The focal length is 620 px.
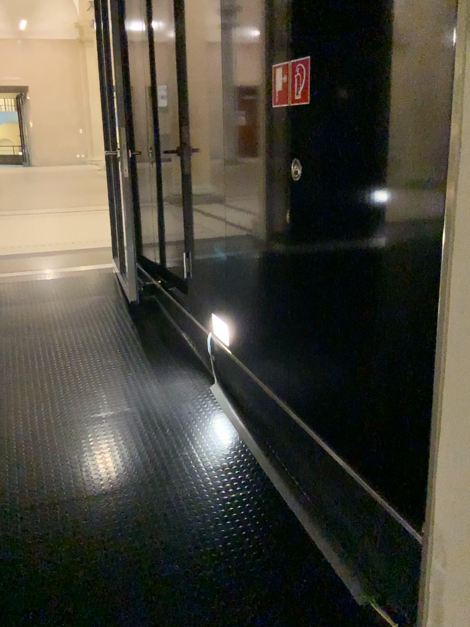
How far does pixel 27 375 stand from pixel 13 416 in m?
0.50

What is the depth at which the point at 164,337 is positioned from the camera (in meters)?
4.01

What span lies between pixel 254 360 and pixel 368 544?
3.57 ft

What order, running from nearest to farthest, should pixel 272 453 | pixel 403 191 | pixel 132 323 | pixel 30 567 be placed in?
pixel 403 191 → pixel 30 567 → pixel 272 453 → pixel 132 323

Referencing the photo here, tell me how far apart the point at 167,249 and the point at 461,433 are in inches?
129

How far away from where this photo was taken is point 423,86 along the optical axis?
1499 mm

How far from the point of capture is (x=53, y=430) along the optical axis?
2884 millimetres

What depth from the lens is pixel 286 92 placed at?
2141mm

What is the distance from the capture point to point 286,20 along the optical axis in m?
2.11

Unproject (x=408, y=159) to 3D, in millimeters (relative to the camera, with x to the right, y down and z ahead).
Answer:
(443, -392, 1577)

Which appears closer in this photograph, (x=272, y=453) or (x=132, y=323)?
(x=272, y=453)

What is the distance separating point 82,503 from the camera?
2.40m

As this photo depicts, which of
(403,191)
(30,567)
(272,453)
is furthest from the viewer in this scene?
(272,453)

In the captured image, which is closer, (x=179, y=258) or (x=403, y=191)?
(x=403, y=191)

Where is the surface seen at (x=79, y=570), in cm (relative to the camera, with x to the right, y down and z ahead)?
(-51, 85, 208)

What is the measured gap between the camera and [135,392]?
3263mm

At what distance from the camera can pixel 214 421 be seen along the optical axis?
3004mm

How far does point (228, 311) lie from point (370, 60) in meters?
1.79

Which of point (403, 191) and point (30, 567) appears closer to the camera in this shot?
point (403, 191)

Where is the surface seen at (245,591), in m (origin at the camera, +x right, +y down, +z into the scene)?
(0.03, 0.88, 2.00)

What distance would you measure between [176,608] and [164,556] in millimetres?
229

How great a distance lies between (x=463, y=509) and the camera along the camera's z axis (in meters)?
1.60

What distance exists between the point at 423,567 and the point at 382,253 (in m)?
0.89
